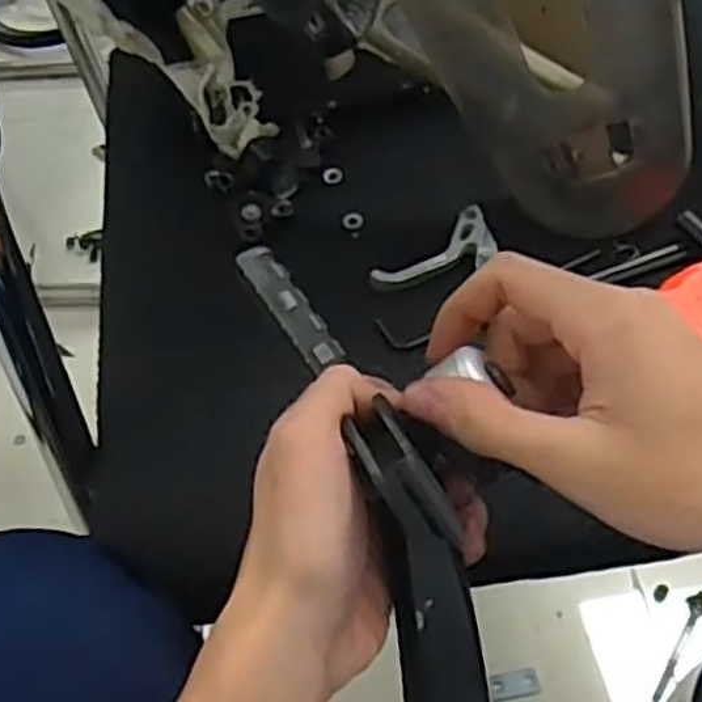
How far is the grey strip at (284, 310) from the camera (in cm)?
34.5
